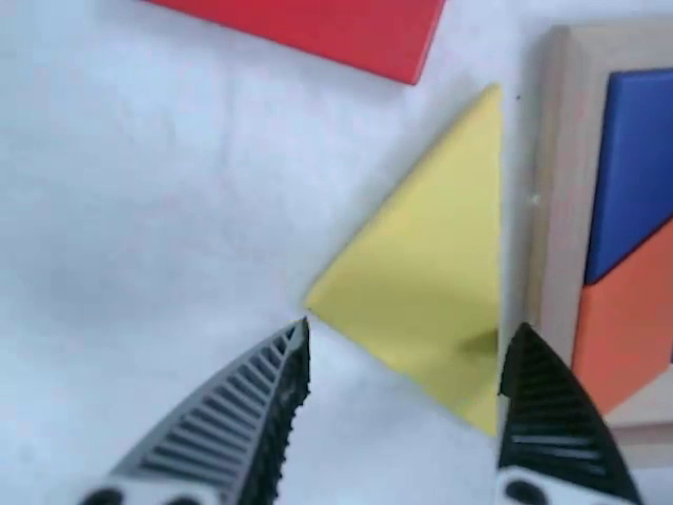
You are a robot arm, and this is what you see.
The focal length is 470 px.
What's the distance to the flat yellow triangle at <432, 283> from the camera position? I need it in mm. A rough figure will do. 128 millimetres
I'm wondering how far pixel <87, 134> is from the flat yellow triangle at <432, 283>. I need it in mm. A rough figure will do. 95 millimetres
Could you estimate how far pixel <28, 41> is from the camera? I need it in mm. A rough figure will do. 110 millimetres
